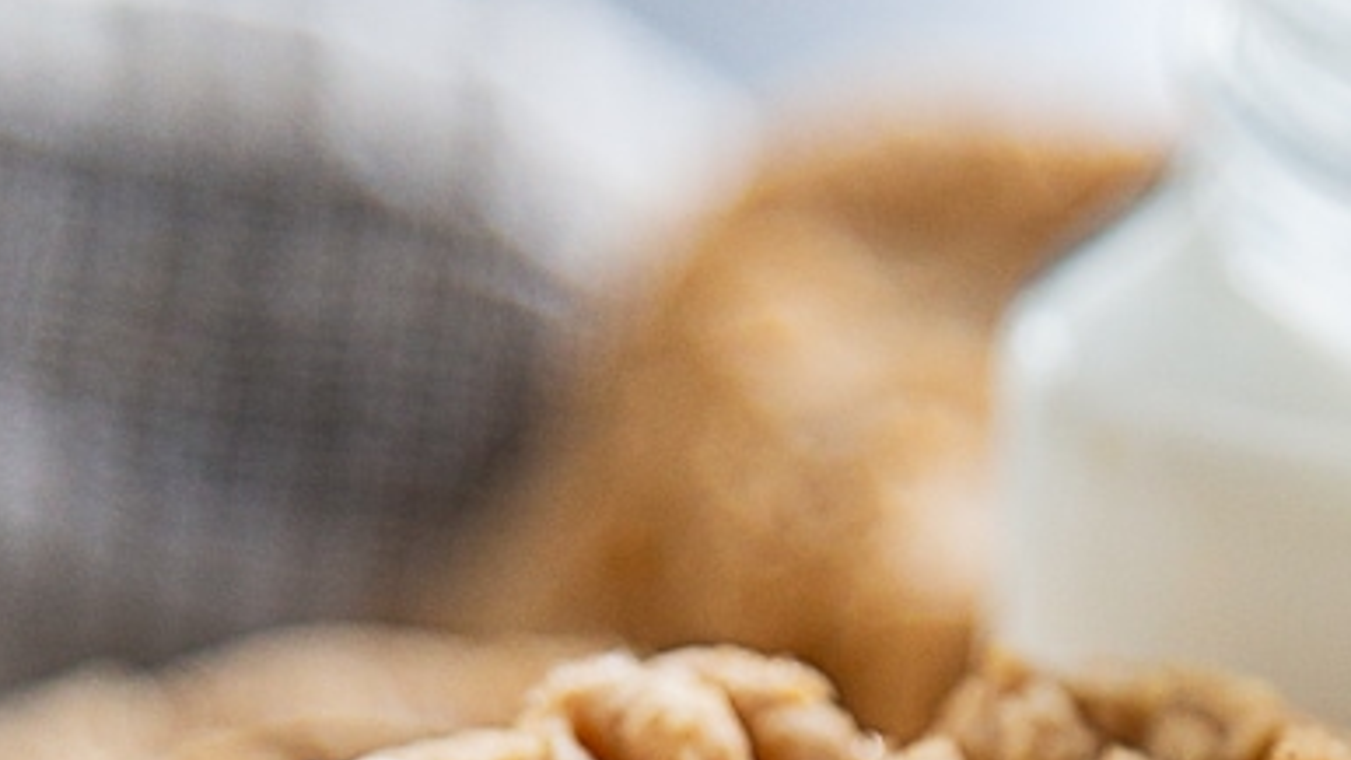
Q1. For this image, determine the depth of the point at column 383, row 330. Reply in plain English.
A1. Its depth is about 0.346 meters.

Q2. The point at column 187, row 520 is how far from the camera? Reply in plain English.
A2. Roughly 0.345 meters from the viewpoint.

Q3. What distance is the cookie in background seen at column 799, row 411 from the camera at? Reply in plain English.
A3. Roughly 0.313 meters.

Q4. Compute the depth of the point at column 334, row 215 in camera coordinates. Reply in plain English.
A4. I'd estimate 0.344 meters.

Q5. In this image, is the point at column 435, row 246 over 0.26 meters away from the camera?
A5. yes

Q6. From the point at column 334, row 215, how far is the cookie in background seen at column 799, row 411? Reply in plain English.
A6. ~0.047 meters

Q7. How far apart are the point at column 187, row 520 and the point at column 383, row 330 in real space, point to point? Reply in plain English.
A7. Just about 0.018 meters.

